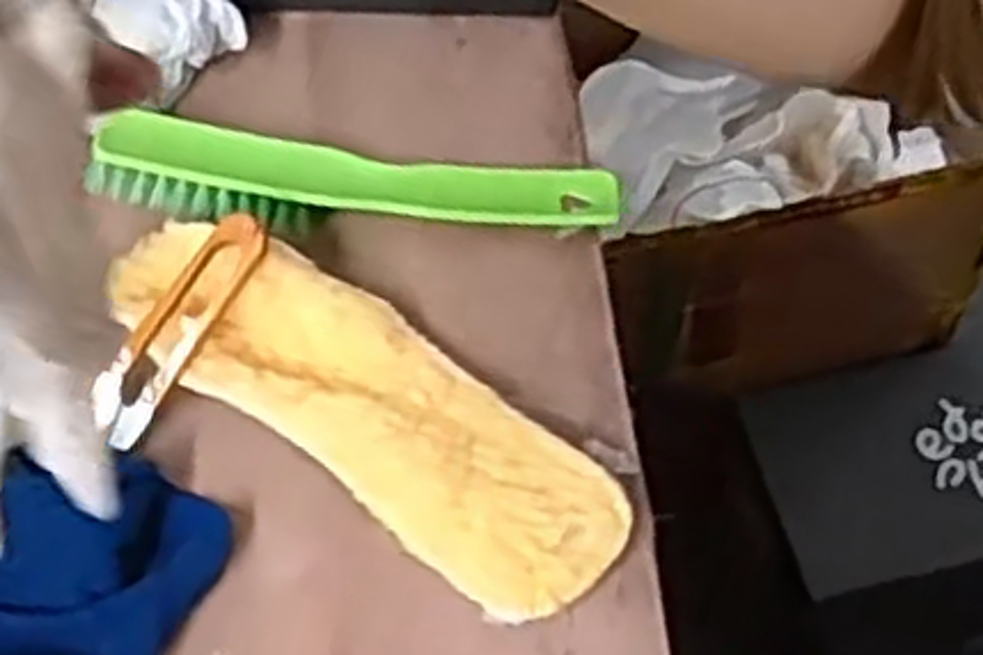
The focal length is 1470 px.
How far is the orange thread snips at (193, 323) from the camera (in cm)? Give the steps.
Endpoints: (249, 217), (104, 434)
True span ~ 8.8 cm
Span in pixels = sqrt((249 - 104)**2 + (434 - 217)**2) = 261 px
Depth = focal length * true span / span in pixels = 1470 * 8.8 / 261 = 49.6 cm
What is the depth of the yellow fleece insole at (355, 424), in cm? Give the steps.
Endpoints: (139, 241), (598, 584)
True span ~ 18.9 cm
Span in pixels = sqrt((598 - 139)**2 + (584 - 241)**2) = 573 px
Depth = focal length * true span / span in pixels = 1470 * 18.9 / 573 = 48.5 cm
